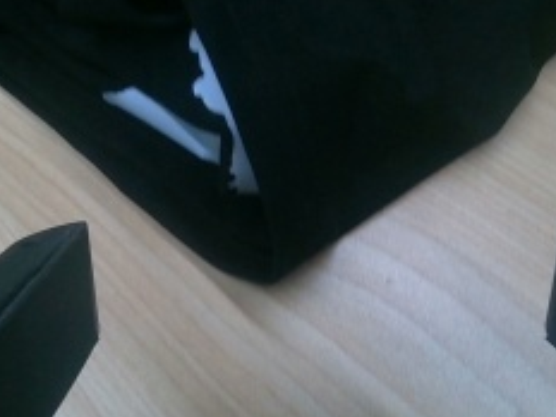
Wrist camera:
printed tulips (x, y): Not found.
